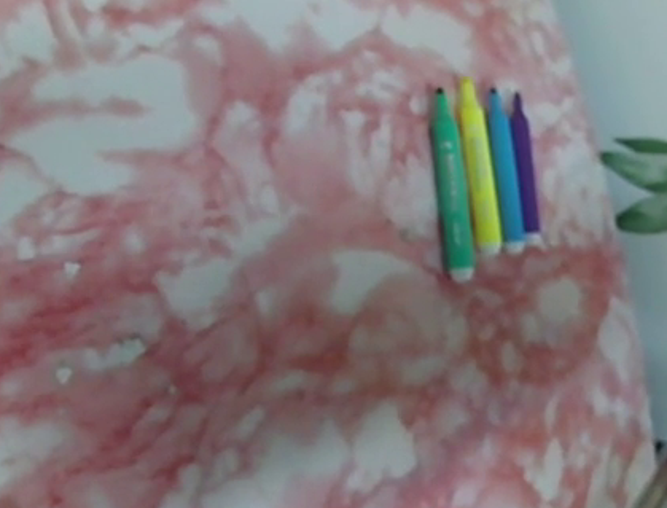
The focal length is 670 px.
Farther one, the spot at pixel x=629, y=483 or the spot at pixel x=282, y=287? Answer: Ranking the spot at pixel x=629, y=483 and the spot at pixel x=282, y=287 by depth, the farther comes out as the spot at pixel x=629, y=483.
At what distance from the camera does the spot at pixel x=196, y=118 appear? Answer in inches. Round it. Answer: The scene depth at the spot at pixel x=196, y=118 is 11 in.
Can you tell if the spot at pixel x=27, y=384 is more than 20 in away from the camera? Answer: No.
